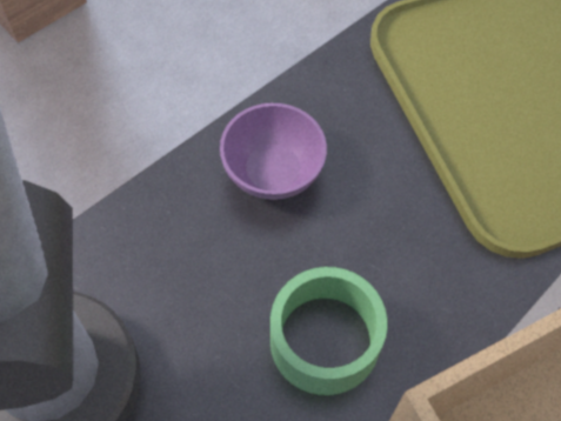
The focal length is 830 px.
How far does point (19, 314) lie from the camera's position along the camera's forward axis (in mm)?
464

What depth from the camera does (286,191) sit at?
2.346ft

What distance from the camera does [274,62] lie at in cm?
168.4

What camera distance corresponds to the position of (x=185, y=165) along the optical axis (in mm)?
772

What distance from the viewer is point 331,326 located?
0.702 m

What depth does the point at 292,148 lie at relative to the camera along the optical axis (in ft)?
2.542

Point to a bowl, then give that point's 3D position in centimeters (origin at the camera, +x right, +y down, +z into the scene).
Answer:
(273,151), at (-0.6, -5.6, 77.5)

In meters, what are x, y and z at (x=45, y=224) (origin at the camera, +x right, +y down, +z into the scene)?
(-0.139, 0.008, 0.503)

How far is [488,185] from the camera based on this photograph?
762 millimetres

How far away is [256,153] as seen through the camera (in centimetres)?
77.4

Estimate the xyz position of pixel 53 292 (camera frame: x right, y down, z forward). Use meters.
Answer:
(-0.130, 0.047, 0.489)
